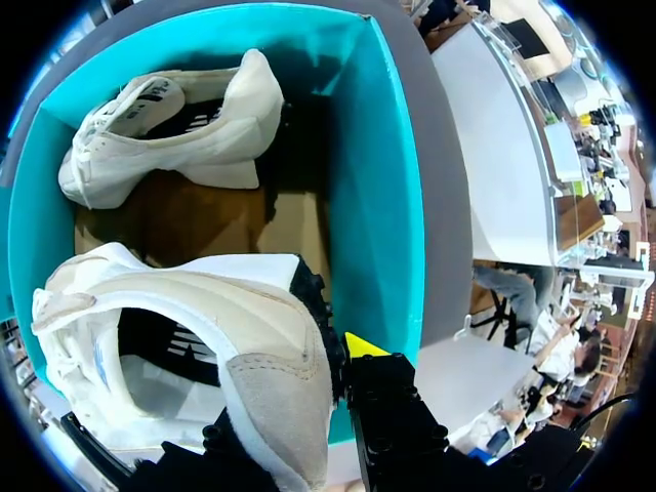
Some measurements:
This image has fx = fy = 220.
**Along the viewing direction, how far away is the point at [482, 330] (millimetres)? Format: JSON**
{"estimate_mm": 1279}

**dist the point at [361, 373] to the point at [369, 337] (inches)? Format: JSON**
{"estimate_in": 2.8}

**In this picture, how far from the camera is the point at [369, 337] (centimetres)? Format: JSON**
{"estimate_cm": 14.3}

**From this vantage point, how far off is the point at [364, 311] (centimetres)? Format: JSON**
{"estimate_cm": 15.2}

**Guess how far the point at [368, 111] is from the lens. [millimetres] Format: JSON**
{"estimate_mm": 124}

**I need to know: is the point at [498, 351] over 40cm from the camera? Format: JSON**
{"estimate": true}

